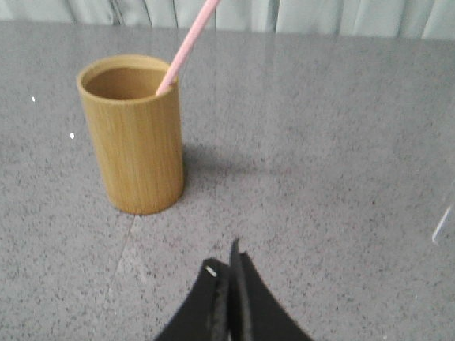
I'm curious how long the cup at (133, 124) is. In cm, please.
It measures roughly 14.8 cm.
